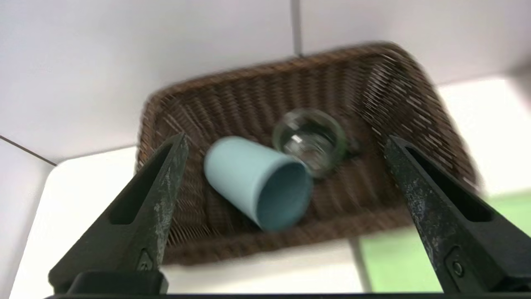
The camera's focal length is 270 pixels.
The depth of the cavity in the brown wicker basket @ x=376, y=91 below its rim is 10.0 centimetres.
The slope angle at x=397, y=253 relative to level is 1 degree.
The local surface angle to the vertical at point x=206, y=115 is 9 degrees.
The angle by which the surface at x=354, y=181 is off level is 2 degrees.
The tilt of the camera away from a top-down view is 31 degrees.
